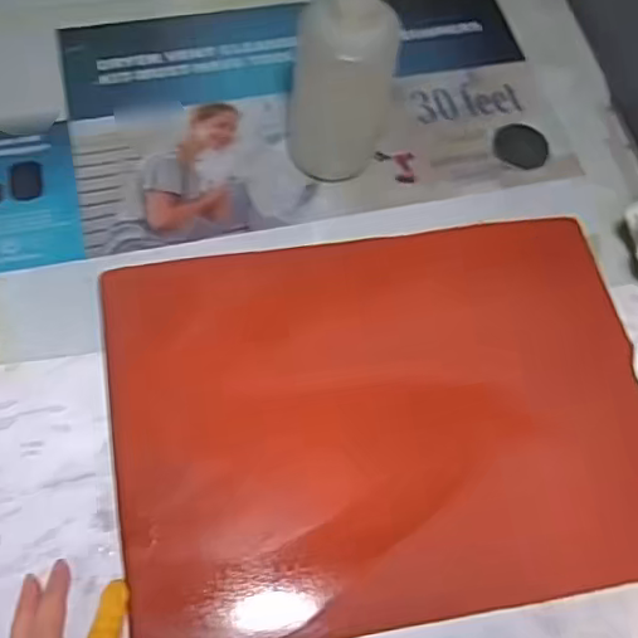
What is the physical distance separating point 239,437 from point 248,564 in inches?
3.26

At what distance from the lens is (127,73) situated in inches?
24.69

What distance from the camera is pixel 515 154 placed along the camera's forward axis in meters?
0.626

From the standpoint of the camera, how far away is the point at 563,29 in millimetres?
721

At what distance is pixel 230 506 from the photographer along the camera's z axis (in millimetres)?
463

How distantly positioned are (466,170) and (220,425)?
12.27 inches

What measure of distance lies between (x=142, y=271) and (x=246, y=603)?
0.246 meters

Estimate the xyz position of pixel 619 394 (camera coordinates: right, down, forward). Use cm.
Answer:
(21.6, 5.4, 51.3)

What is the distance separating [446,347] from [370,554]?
0.516ft

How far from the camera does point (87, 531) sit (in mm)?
449

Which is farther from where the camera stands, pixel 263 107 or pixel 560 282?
pixel 263 107

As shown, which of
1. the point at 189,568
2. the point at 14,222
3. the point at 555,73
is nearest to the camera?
the point at 189,568

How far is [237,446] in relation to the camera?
0.481 metres

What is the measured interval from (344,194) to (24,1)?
44.5 cm

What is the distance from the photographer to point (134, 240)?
54.9cm

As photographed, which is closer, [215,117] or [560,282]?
[560,282]

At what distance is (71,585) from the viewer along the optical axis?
0.432 m

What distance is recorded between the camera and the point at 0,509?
449mm

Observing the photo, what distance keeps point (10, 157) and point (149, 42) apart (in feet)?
0.560

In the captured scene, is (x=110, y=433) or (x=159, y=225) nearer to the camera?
(x=110, y=433)

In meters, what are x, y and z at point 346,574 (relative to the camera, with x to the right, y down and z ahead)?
(0.017, 0.163, 0.453)

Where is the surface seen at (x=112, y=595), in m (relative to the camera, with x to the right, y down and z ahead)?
(-0.123, 0.165, 0.420)

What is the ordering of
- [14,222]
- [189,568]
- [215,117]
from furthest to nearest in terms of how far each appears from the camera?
[215,117], [14,222], [189,568]
